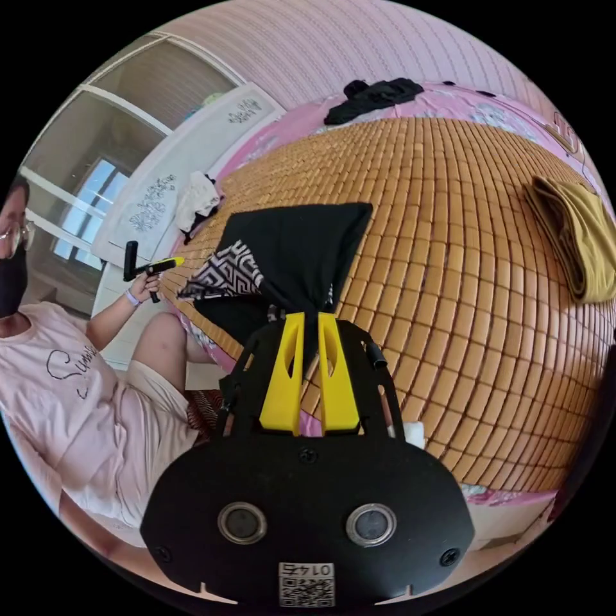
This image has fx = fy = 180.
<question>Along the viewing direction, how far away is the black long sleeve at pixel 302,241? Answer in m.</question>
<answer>0.277</answer>
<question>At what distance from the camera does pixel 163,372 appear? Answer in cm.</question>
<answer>38.5</answer>
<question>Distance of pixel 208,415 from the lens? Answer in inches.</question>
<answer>16.3</answer>
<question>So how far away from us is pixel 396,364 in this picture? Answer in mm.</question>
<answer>171</answer>
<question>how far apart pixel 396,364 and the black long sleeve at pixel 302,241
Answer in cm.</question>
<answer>22.3</answer>
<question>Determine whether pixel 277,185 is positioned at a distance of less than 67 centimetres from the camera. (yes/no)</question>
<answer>yes</answer>
